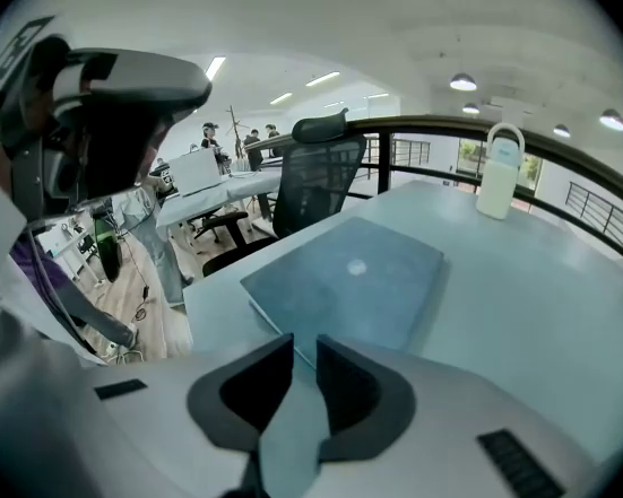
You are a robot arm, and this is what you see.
Question: the depth at the notebook at column 354, row 277? Answer in inches.
Answer: Around 7.5 inches

Question: the depth at the spot at pixel column 396, row 253? Answer in inches.
Answer: Around 8.4 inches

Question: the depth at the spot at pixel column 442, row 357? Answer in inches.
Answer: Around 4.1 inches

Question: the depth at the spot at pixel column 304, row 227? Answer in inches.
Answer: Around 33.8 inches

Question: the depth at the spot at pixel column 440, row 147? Answer in inches.
Answer: Around 174.6 inches

Question: the depth at the spot at pixel column 388, row 137? Answer in inches.
Answer: Around 26.3 inches

